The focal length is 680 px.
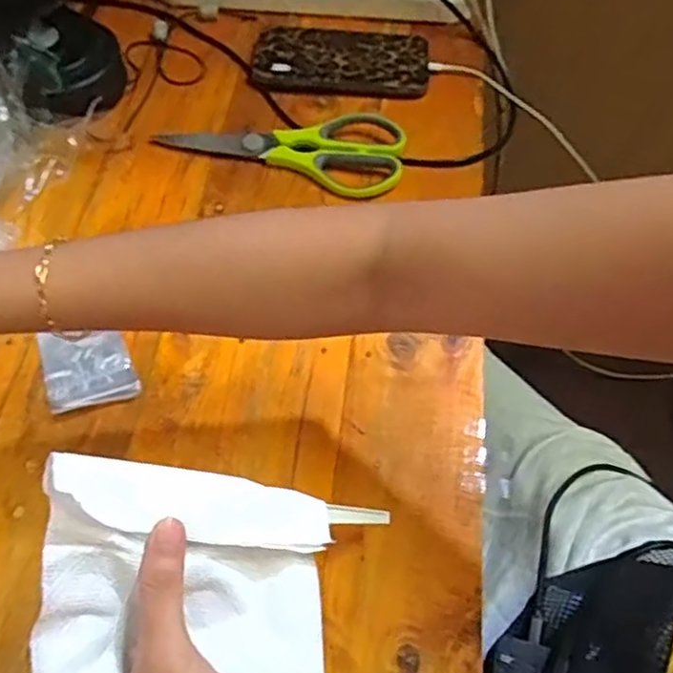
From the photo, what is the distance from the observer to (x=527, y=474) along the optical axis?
0.613m

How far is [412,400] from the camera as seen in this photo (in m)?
0.438

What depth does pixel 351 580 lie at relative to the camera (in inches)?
14.58

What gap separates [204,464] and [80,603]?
0.153 m

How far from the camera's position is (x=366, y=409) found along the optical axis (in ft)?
1.422

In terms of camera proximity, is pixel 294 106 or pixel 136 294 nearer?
pixel 136 294

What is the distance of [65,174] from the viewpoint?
0.546 m

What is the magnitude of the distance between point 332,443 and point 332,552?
6.7 centimetres

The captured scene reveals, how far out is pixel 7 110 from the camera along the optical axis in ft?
1.709

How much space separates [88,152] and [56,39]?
101 millimetres

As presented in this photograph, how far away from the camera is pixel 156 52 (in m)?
0.636

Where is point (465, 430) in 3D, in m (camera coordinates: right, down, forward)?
(0.080, 0.059, 0.424)

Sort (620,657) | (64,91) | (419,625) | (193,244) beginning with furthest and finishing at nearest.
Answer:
(64,91)
(620,657)
(419,625)
(193,244)

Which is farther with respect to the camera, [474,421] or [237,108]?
[237,108]

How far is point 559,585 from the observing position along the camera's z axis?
491mm

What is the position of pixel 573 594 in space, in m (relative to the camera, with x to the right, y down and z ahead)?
(0.168, 0.184, 0.479)

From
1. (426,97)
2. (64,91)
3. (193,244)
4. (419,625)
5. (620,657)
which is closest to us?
(193,244)

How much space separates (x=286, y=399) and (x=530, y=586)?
28.5 cm

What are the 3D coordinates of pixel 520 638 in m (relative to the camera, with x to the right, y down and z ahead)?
(0.120, 0.197, 0.436)

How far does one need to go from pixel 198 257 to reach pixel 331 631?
0.205 metres

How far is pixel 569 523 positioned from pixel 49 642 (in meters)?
0.436

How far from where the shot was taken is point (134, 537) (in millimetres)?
271

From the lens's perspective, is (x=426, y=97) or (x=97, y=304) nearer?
(x=97, y=304)
